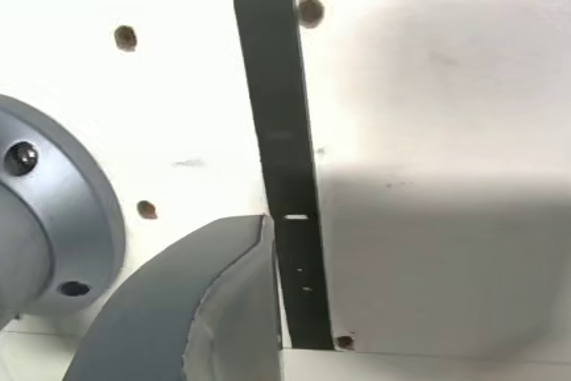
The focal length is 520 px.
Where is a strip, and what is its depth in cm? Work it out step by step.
Location: (288, 169)
Edges: (262, 169), (313, 163)
Size in pixels = √((313 − 262)² + (169 − 163)²) = 51 px
Actual size ≈ 1.9 cm
Depth = focal length × actual size / size in pixels = 520 × 1.9 / 51 = 19.4 cm
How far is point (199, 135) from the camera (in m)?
0.190
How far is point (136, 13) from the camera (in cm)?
17.1
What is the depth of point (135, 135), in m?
0.196
